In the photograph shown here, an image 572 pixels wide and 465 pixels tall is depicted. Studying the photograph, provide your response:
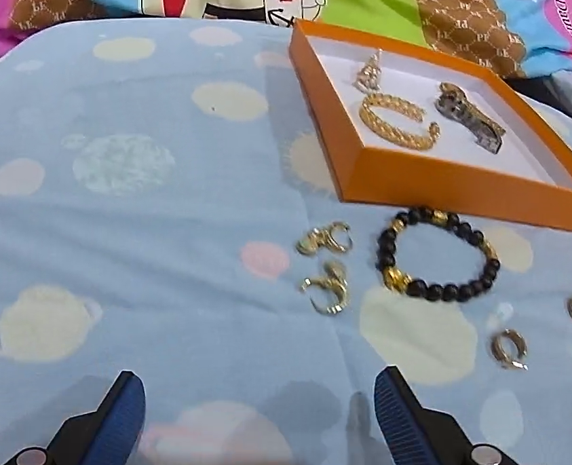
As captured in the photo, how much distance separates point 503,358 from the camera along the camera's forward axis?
15.8 centimetres

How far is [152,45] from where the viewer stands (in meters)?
0.307

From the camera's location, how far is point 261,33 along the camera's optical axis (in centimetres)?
36.1

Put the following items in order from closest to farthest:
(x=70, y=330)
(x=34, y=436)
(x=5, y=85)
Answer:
(x=34, y=436) < (x=70, y=330) < (x=5, y=85)

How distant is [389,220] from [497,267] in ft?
0.198

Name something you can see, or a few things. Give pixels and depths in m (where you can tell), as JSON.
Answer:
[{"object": "dotted sheet", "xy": [121, 231], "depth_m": 0.167}, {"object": "bead bracelet", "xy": [440, 258]}, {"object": "gold bangle", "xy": [399, 132]}, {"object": "orange tray", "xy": [474, 190], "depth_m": 0.206}]

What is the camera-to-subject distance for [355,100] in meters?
0.293

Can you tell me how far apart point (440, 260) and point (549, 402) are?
8.6 cm

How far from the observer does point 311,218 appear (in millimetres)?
194

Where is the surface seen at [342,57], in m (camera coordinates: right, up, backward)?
(0.052, 0.156, -0.349)

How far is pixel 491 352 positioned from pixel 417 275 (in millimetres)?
49

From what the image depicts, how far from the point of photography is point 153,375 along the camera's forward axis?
0.127 meters

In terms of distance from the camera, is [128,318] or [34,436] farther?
[128,318]

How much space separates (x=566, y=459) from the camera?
12.7 cm

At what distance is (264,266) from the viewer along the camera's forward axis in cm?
16.8

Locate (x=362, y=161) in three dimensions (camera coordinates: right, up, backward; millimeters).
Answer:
(35, 32, -188)

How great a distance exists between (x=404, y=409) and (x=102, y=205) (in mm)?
148

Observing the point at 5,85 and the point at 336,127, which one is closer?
the point at 336,127
